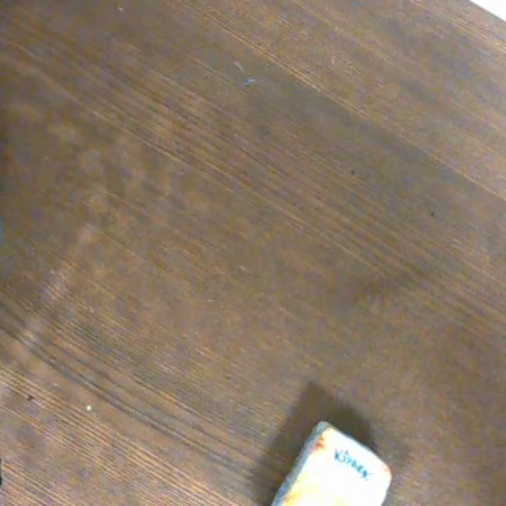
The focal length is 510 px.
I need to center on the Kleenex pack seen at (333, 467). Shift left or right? Easy: right.
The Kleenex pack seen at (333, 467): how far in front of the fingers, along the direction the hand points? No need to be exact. 0.14 m from the fingertips.
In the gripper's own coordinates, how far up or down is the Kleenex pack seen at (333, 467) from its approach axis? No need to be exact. 0.19 m down in the tool frame.
